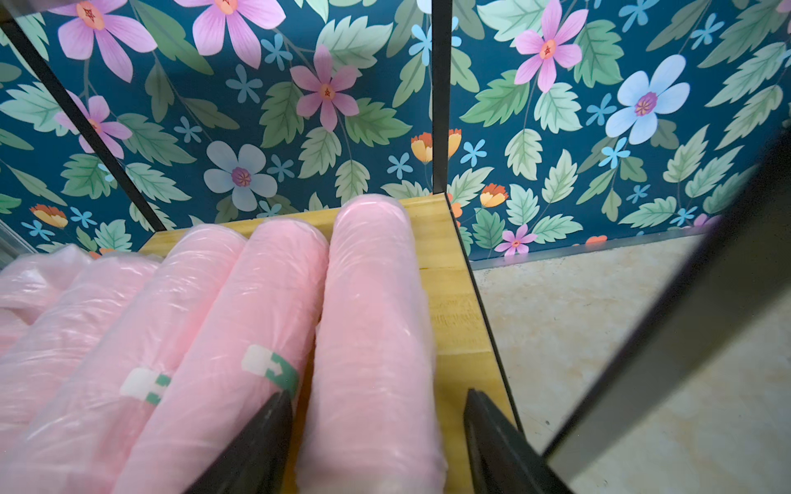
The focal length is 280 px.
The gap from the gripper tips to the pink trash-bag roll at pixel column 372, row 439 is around 2 centimetres.
